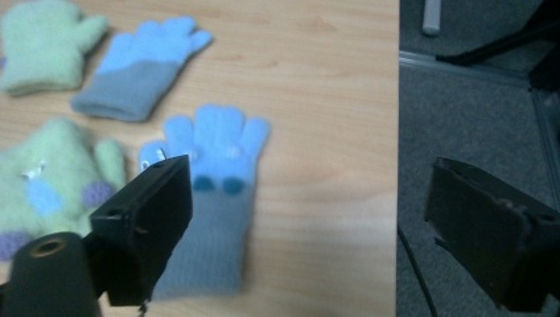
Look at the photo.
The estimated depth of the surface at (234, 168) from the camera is 18.7 cm.
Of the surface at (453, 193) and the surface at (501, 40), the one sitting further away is the surface at (501, 40).
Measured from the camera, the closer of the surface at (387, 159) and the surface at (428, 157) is the surface at (387, 159).
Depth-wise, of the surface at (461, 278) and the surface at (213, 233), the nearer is the surface at (213, 233).
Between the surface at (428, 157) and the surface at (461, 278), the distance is 39.6 cm.
